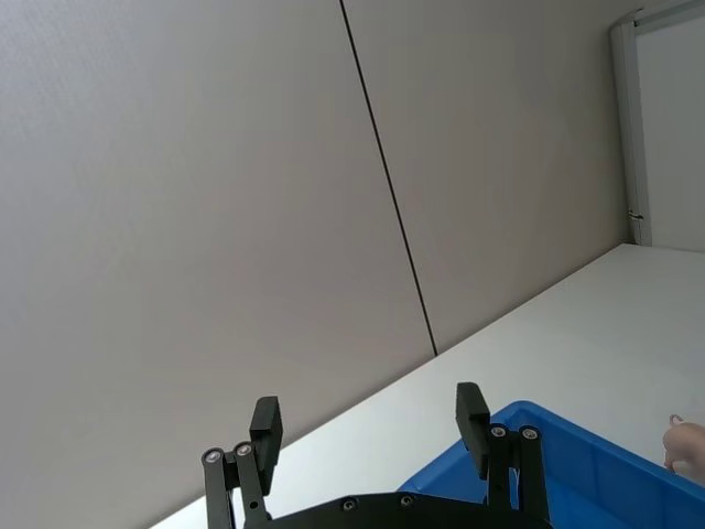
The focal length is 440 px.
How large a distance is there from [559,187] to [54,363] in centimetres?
70.1

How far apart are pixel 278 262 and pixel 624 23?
23.89 inches

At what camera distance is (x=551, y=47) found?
62.4cm

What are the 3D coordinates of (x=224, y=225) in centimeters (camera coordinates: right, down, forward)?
(-13.9, -3.6, 46.5)

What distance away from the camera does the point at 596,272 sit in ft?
2.307

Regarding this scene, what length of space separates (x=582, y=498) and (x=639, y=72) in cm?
60.3

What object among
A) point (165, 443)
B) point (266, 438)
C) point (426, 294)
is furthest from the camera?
point (426, 294)

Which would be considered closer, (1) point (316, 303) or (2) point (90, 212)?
(2) point (90, 212)

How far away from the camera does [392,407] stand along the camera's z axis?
535mm

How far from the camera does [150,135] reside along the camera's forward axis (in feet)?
1.376

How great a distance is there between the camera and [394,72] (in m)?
0.524

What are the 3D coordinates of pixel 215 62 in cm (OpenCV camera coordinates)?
(-14.0, -19.8, 43.5)

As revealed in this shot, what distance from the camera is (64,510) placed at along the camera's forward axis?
1.435 ft

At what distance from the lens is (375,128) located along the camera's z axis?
527 mm

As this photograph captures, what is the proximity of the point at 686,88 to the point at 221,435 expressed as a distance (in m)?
0.765

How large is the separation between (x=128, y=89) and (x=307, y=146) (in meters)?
0.185

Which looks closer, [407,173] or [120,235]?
[120,235]

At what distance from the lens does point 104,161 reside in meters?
0.405

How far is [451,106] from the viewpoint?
568 millimetres

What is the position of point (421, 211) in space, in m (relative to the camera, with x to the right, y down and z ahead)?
(0.089, -0.063, 0.575)

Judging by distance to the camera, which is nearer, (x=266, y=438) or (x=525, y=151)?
(x=266, y=438)

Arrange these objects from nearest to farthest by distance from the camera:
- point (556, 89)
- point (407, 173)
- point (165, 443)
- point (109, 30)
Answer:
point (109, 30), point (165, 443), point (407, 173), point (556, 89)

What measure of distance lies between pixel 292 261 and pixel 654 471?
0.376 m
